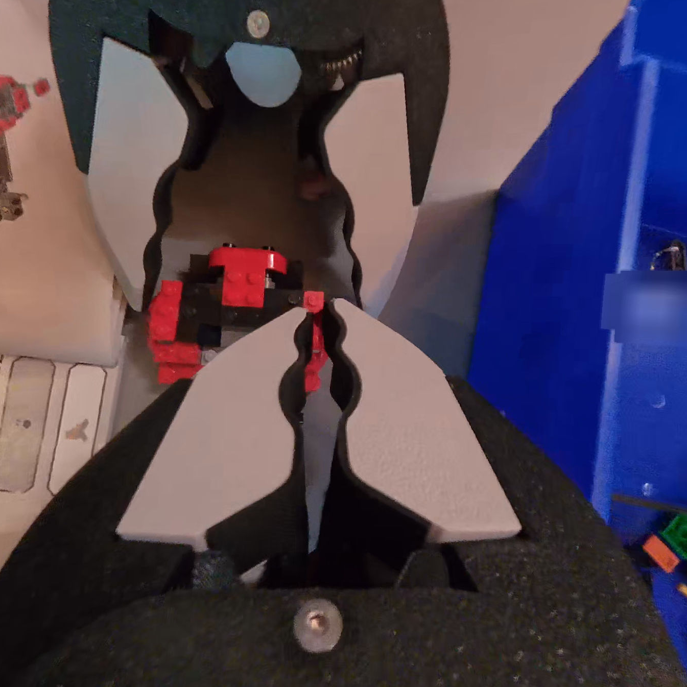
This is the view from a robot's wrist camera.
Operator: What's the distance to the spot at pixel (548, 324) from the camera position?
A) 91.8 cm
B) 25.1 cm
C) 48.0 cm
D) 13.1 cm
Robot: D)
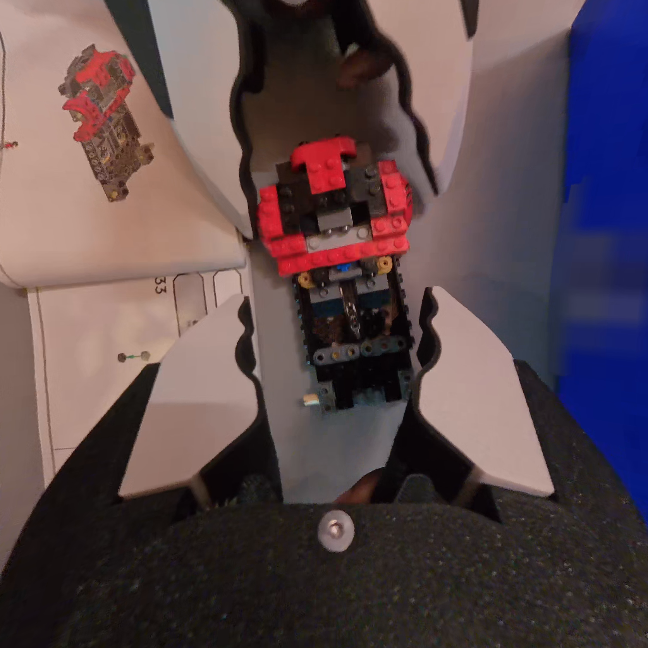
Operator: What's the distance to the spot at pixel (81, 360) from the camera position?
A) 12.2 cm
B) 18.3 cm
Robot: B)
